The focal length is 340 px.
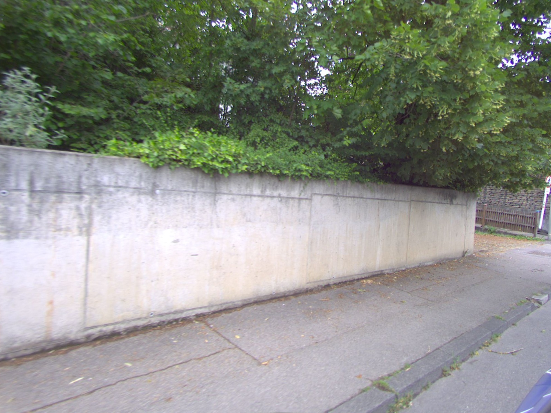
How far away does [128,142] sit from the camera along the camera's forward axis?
3.24 metres

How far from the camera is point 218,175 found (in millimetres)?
3759

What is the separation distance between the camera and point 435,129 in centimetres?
429

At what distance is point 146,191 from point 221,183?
0.81m

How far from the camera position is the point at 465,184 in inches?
314

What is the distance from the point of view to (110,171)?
120 inches

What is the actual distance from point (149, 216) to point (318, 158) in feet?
10.1

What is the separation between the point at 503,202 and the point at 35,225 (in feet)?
63.0

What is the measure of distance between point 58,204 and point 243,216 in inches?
71.5

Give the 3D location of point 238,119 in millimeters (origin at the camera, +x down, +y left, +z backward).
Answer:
(-1362, 599, -5589)

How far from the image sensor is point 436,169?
4939mm

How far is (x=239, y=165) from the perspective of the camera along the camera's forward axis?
12.5 ft

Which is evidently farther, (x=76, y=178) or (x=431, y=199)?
(x=431, y=199)

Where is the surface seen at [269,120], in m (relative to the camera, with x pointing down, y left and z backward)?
(-1.25, 0.09, -5.19)

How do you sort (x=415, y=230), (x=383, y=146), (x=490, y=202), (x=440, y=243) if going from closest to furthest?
(x=383, y=146)
(x=415, y=230)
(x=440, y=243)
(x=490, y=202)

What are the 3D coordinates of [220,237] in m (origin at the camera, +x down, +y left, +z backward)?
(0.33, 0.61, -3.81)

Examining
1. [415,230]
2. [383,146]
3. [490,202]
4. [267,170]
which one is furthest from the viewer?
[490,202]

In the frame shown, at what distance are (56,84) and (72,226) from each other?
1.23 meters

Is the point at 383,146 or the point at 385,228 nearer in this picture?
the point at 383,146

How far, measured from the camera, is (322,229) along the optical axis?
484cm

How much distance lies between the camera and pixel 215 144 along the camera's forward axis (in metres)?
3.86

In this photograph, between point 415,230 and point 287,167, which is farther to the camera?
point 415,230

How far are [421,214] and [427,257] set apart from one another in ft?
3.06
